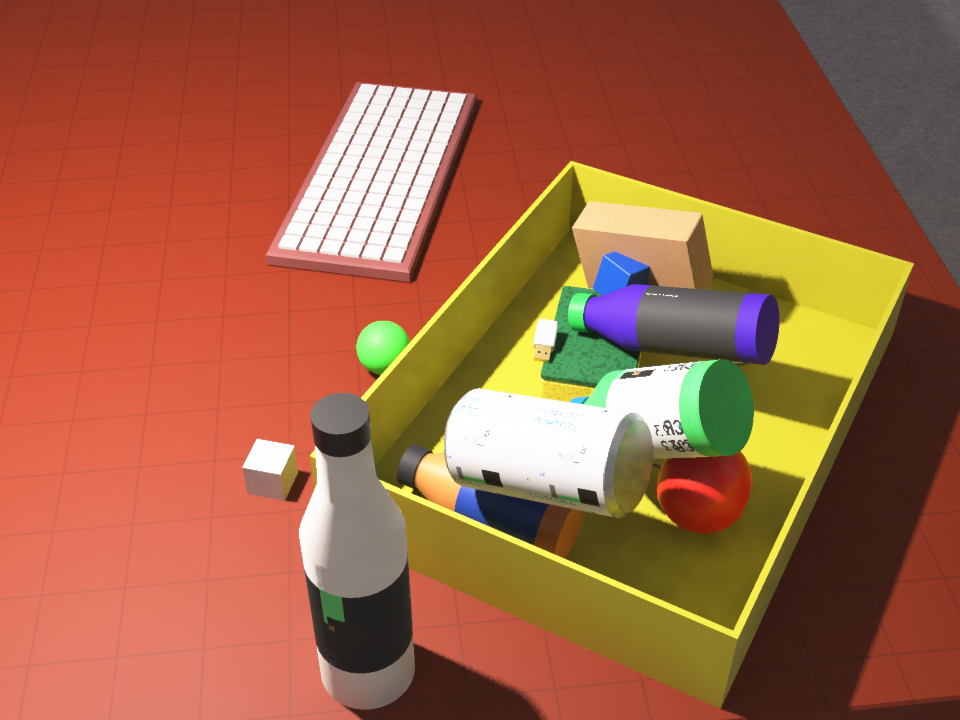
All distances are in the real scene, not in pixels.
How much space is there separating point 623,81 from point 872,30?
200.4 cm

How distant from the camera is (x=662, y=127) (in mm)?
1258

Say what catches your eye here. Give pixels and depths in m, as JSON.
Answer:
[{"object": "box", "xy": [646, 242], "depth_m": 0.961}]

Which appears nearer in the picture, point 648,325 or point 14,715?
point 14,715

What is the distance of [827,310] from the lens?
1.036 meters

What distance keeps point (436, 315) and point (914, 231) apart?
0.482m

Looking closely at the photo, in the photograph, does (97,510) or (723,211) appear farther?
(723,211)

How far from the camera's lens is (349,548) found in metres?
0.667

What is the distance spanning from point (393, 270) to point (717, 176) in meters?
0.344

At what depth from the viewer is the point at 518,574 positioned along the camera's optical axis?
78.6 cm

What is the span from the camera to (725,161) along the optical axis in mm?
1212

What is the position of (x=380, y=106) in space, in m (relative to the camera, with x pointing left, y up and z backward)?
(0.101, 0.258, -1.256)

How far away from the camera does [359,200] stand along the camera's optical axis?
3.725 ft

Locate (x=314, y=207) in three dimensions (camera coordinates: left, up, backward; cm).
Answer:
(15.1, 13.9, -112.7)

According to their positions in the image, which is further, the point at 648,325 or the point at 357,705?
the point at 648,325

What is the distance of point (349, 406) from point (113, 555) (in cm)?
30.9

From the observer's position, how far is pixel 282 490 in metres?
0.884

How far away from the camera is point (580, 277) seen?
107.5cm
